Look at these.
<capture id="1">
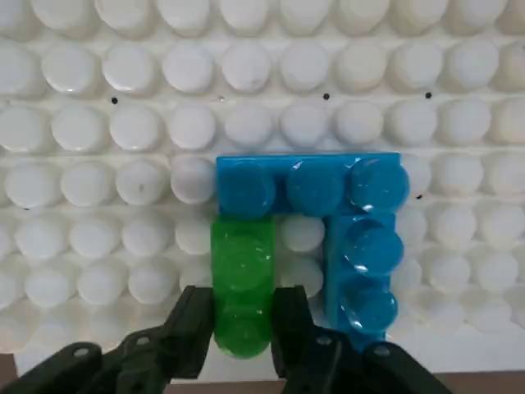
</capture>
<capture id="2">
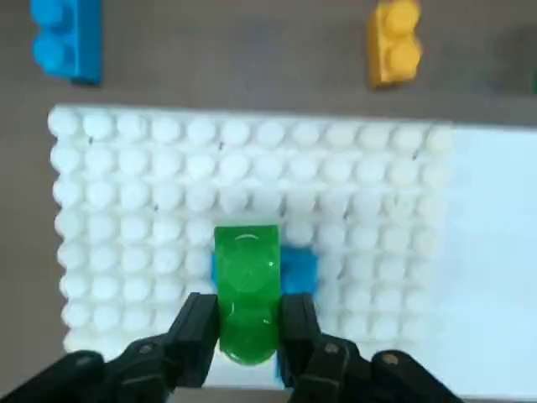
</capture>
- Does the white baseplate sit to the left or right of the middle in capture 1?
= left
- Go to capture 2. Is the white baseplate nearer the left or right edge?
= right
